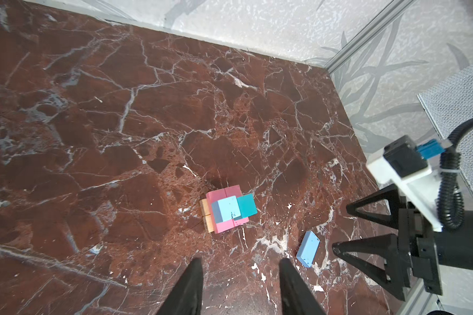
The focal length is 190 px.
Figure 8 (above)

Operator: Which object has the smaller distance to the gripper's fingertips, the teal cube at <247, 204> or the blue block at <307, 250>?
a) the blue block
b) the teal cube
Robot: b) the teal cube
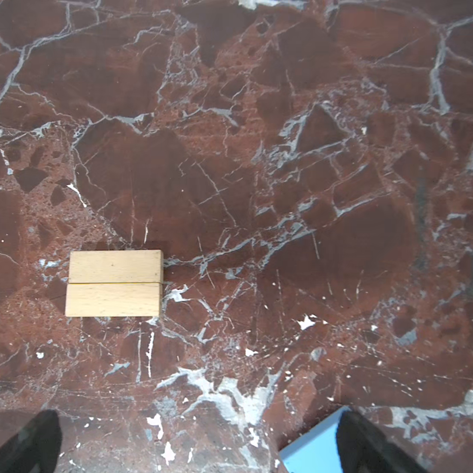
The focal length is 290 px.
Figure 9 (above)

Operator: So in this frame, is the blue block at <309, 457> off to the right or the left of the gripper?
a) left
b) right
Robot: b) right
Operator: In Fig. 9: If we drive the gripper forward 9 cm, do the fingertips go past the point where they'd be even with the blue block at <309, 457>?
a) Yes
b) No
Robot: a) Yes
